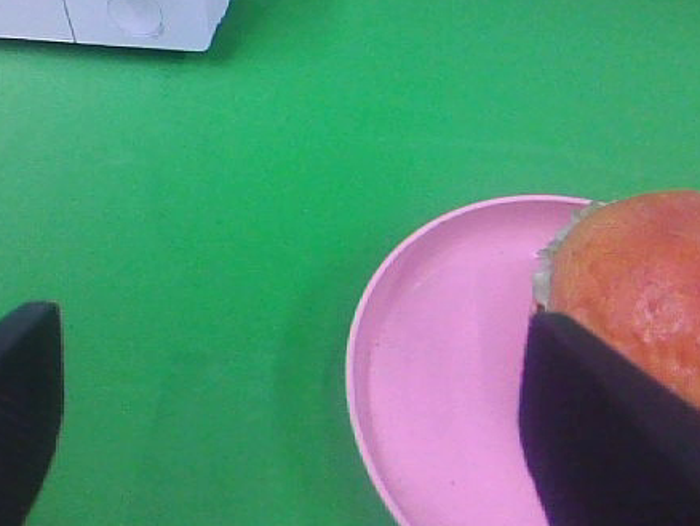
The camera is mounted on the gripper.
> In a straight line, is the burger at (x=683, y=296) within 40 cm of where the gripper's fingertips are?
yes
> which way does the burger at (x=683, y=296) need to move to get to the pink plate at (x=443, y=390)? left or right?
left
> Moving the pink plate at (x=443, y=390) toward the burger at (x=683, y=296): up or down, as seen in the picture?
up
